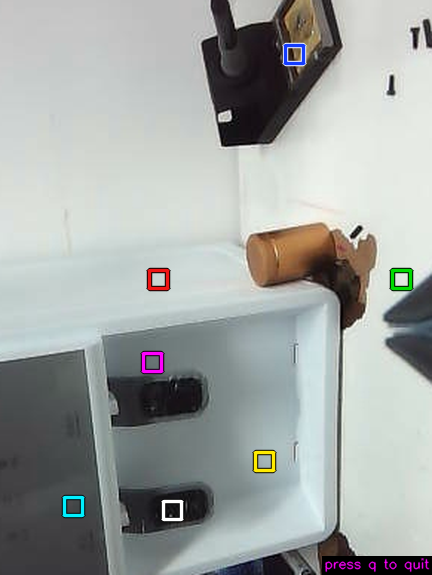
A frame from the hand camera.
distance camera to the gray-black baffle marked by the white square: 56.9 cm.
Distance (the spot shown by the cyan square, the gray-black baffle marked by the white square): 9.1 cm.
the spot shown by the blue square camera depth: 59.5 cm.
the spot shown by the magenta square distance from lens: 55.0 cm.
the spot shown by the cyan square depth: 52.1 cm.
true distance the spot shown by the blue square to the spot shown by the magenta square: 28.9 cm.
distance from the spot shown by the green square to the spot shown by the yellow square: 24.5 cm.
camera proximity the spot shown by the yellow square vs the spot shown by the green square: The spot shown by the green square.
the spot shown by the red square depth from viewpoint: 61.7 cm.
